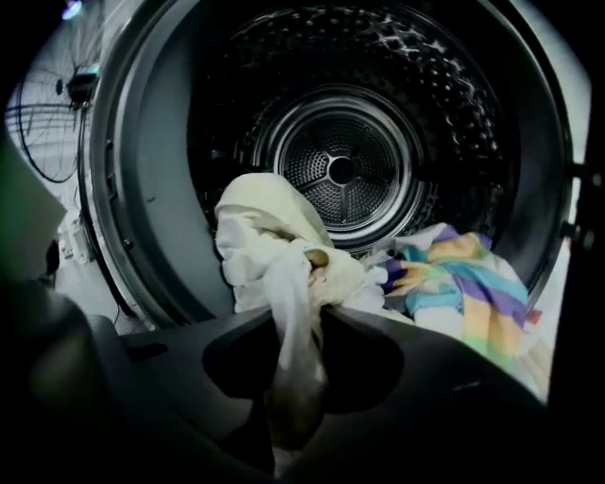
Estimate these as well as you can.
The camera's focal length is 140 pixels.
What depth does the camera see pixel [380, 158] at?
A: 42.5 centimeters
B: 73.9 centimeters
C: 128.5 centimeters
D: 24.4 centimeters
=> A
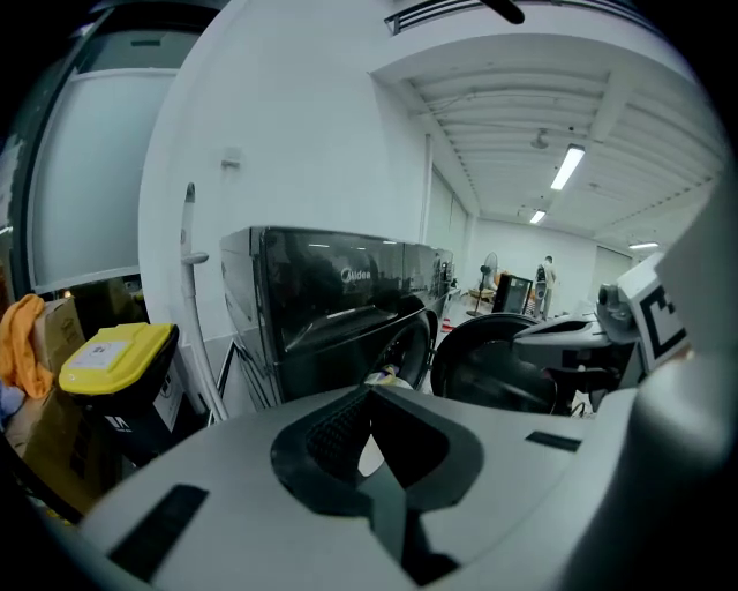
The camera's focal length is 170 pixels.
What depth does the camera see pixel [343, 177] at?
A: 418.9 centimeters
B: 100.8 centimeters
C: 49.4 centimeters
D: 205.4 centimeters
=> B
